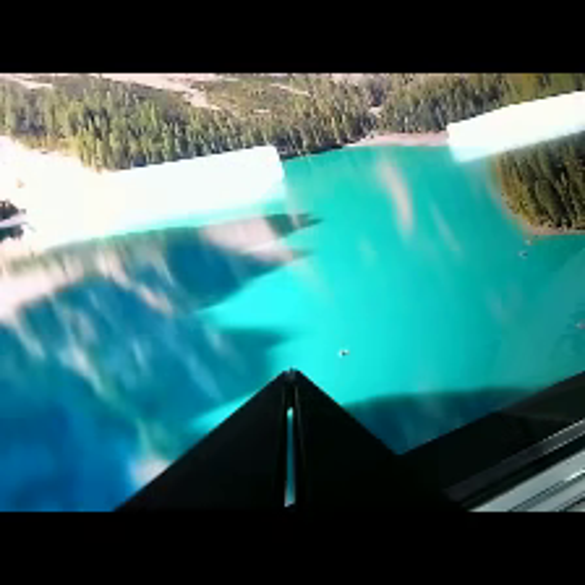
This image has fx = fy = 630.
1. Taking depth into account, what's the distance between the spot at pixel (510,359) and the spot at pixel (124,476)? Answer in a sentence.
The segment joining the spot at pixel (510,359) and the spot at pixel (124,476) has a length of 34.1 centimetres.
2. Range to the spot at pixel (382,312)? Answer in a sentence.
Judging by eye, the spot at pixel (382,312) is 51.7 centimetres from the camera.
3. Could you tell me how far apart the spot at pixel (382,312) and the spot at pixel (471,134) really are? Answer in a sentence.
The distance separating the spot at pixel (382,312) and the spot at pixel (471,134) is roughly 20.7 centimetres.
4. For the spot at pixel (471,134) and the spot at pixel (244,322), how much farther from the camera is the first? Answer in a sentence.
Measured from the camera, the spot at pixel (471,134) sits behind the spot at pixel (244,322) by 11.7 centimetres.
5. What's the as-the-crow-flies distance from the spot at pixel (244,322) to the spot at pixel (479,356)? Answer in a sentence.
Measured in 3D, the distance from the spot at pixel (244,322) to the spot at pixel (479,356) is 21.2 centimetres.
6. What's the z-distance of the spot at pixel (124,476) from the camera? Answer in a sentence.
The spot at pixel (124,476) appears at a camera distance of 42.3 centimetres.
